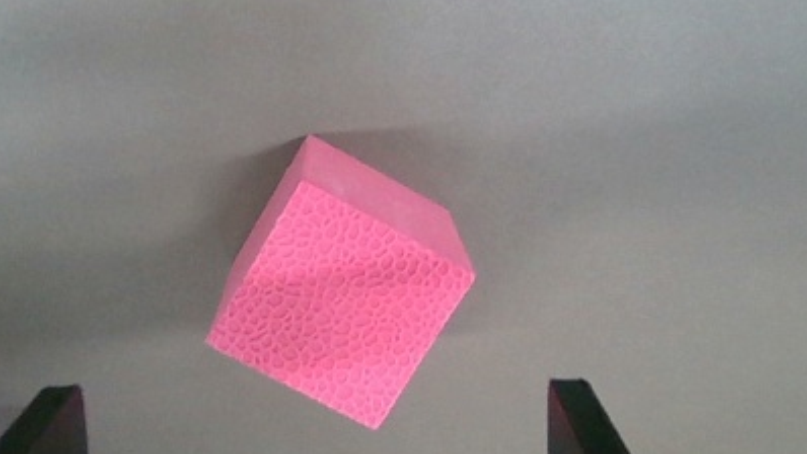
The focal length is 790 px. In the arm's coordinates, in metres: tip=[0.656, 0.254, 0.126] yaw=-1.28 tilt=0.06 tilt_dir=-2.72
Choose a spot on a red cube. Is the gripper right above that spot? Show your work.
Red cube: at (341, 307)
Spot straight below the gripper: (329, 272)
Error right in the image: about 0.003 m
Error up in the image: about -0.010 m
Image right, in the arm's axes = (cos(yaw), sin(yaw)) = (cos(-1.28), sin(-1.28)) = (0.287, -0.958)
Image up, in the arm's axes = (-sin(yaw), cos(yaw)) = (0.958, 0.287)
Move = error right * image right + error up * image up = 0.003 * (0.287, -0.958) + (-0.010) * (0.958, 0.287) = (-0.009, -0.006) m
Target = tip + move = (0.656, 0.254) + (-0.009, -0.006) = (0.647, 0.248) m
Length of the move = sqrt((-0.009)^2 + (-0.006)^2) = 0.011 m
Lined up (within 0.02 m)? 0.011 < 0.02, so yes
